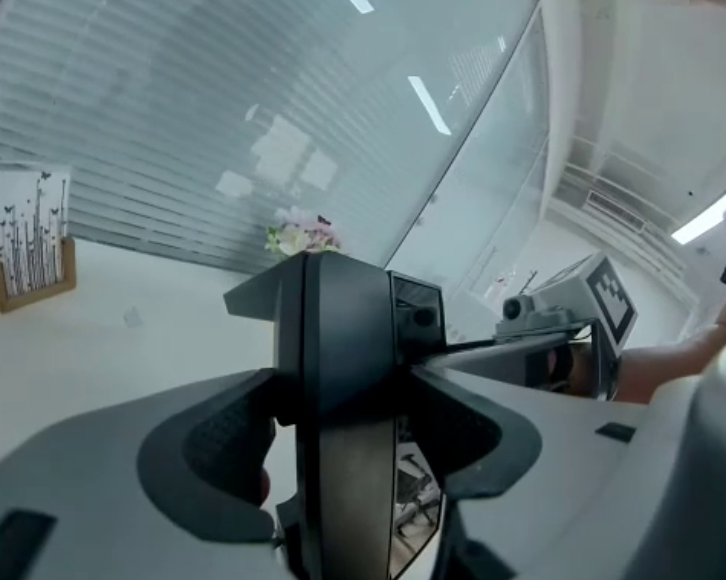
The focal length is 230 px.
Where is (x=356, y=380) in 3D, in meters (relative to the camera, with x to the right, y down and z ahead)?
(-0.002, 0.040, 0.100)

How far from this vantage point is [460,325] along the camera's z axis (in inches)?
40.36

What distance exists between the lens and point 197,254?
1.272ft

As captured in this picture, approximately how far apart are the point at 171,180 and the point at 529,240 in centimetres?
411.4

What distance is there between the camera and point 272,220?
1.512 feet

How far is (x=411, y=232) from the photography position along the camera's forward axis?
2.650ft

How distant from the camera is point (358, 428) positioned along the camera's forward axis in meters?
0.098

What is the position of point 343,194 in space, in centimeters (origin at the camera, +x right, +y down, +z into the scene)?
(-4.8, -23.7, 53.9)

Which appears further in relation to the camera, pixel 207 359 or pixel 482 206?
pixel 482 206

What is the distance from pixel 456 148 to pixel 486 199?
541 millimetres

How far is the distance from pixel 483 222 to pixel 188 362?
149.7 cm

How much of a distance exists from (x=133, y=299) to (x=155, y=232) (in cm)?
15.9

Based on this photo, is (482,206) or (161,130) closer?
(161,130)

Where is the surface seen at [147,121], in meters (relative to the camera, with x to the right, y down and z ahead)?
(-0.319, -0.242, 0.201)

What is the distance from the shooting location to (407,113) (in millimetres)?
495

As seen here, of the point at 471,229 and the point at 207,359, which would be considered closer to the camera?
the point at 207,359

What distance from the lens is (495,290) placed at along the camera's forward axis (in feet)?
3.327

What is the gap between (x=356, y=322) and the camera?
0.334ft

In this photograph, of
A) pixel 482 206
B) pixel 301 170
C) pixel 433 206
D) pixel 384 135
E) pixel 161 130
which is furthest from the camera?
pixel 482 206

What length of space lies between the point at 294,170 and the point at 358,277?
418 mm

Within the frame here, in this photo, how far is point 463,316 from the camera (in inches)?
40.55

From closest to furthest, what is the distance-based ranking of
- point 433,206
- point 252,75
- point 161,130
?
point 161,130, point 252,75, point 433,206

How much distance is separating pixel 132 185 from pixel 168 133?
10.5cm
